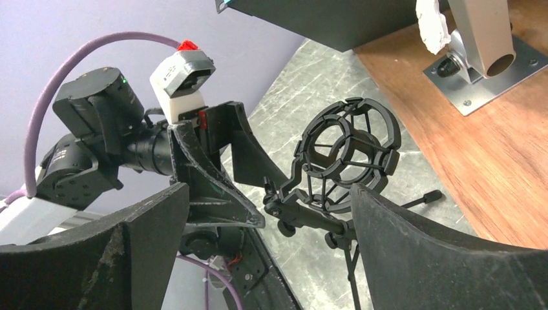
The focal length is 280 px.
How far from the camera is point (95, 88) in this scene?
261 mm

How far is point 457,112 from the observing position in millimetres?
357

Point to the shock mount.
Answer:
[349, 152]

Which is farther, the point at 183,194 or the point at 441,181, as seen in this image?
the point at 441,181

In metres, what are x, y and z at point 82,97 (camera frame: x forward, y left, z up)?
(0.254, 0.180, 0.052)

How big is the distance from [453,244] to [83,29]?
2.128ft

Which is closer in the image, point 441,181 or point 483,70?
point 483,70

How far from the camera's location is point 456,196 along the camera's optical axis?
1.063 feet

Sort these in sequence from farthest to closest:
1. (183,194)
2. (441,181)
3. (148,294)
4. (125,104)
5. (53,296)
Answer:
(441,181)
(125,104)
(183,194)
(148,294)
(53,296)

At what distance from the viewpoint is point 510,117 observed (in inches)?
12.40

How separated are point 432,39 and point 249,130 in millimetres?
212

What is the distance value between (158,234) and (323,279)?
35.5 centimetres

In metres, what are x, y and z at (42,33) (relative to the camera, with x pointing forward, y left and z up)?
(0.489, 0.416, 0.212)

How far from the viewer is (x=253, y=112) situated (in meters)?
0.710

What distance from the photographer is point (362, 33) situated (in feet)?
1.495

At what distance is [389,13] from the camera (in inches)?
15.80

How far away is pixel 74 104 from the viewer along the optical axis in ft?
0.851

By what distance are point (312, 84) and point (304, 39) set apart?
0.197 meters
